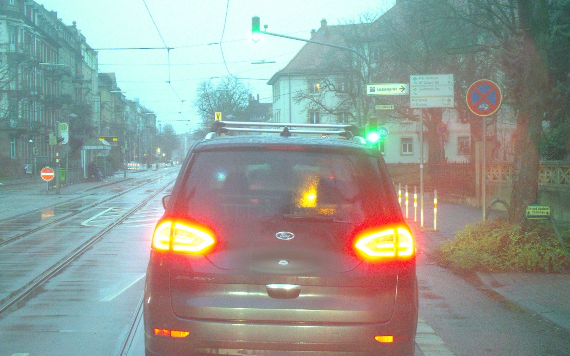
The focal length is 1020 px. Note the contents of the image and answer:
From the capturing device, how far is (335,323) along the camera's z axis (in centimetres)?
605

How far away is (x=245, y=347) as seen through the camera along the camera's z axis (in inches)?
240

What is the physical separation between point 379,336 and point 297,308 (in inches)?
20.8

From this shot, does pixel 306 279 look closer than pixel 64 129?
Yes

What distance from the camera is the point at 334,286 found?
610 cm

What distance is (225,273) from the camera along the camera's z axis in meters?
6.07

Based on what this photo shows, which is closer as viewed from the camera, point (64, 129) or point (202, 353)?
point (202, 353)

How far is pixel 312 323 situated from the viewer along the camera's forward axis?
20.1ft

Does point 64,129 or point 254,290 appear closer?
point 254,290

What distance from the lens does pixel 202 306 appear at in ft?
20.2

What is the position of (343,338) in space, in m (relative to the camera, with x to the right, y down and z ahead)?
(0.37, 1.00, 6.23)

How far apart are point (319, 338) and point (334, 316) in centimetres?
16

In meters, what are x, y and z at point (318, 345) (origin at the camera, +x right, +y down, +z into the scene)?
(0.21, 1.01, 6.06)

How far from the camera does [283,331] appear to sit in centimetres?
606

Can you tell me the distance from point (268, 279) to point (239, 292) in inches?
7.6

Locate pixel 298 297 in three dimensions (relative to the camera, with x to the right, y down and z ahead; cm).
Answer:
(9, 73, 609)

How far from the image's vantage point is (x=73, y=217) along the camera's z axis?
154 feet

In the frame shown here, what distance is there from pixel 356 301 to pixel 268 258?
593 mm

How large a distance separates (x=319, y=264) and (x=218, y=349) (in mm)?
789

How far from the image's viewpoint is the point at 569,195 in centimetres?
2345

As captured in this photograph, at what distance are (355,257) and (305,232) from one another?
34 cm
